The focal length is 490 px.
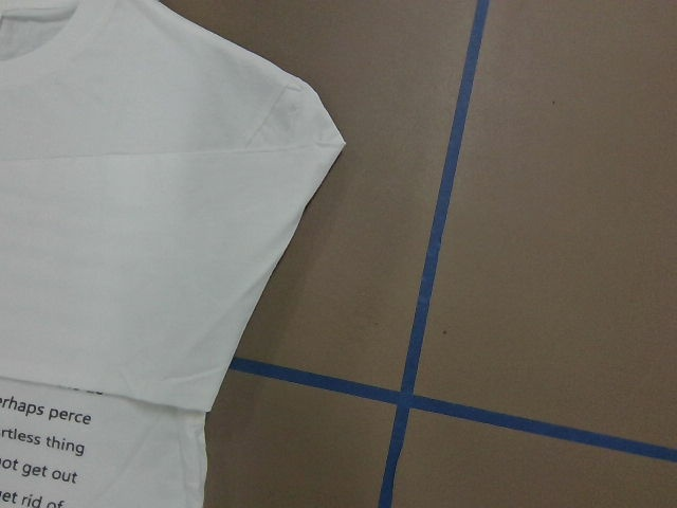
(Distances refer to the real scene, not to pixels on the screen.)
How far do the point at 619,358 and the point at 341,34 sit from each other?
1.146 feet

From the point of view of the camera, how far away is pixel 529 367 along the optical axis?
382 millimetres

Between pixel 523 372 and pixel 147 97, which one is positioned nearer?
pixel 523 372

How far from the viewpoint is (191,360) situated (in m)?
0.364

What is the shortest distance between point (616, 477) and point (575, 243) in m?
0.182

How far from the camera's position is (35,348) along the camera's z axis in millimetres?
370

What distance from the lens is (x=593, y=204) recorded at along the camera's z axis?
1.319ft

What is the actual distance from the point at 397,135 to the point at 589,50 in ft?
0.610

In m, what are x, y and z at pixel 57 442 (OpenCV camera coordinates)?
(-0.210, 0.142, 0.363)

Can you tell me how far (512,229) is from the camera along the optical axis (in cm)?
39.8

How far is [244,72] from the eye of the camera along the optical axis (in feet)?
1.350

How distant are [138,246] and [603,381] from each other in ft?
1.248

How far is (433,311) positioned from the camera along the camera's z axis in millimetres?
387

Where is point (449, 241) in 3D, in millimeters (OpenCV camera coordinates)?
(88, -9, 395)

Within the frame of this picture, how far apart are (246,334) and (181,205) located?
0.382 feet

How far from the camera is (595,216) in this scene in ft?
1.314

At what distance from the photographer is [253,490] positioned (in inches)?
14.34

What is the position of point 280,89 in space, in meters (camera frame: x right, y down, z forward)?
(-0.049, -0.137, 0.410)

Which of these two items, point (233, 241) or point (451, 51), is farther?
point (451, 51)

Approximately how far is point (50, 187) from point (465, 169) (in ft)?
1.106

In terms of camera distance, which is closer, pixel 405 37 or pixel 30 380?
pixel 30 380
